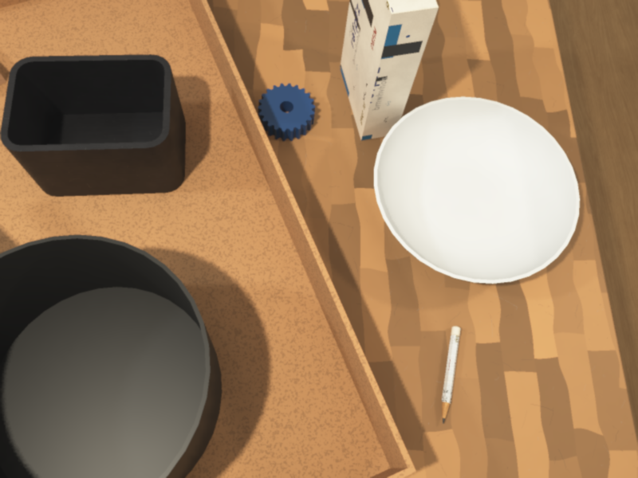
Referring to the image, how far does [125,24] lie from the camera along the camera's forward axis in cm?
63.6

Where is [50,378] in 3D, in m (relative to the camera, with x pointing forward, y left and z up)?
(0.490, 0.227, -0.118)

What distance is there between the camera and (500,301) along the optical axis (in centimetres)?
54.7

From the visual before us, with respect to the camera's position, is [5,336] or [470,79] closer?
[5,336]

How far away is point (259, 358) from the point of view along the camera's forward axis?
1.675 ft

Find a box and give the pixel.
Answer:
(383, 59)

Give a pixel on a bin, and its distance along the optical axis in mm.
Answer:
(96, 115), 588 mm

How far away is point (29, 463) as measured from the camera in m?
0.465

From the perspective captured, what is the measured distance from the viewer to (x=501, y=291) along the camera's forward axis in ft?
1.805

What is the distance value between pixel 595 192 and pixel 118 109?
123.2 centimetres

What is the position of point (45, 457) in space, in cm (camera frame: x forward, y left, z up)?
(46.7, 22.1, -17.6)

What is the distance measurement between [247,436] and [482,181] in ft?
1.098

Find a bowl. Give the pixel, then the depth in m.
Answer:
(476, 190), 0.585 m

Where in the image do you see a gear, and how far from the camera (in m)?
(288, 120), 0.584 m

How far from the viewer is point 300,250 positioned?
1.737 feet

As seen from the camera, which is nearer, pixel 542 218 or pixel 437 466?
pixel 437 466

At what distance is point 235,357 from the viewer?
51.0 cm

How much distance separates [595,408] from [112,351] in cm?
42.7

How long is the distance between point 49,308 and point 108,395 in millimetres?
96

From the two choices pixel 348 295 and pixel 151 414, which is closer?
pixel 151 414

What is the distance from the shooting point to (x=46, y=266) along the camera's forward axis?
45.2cm
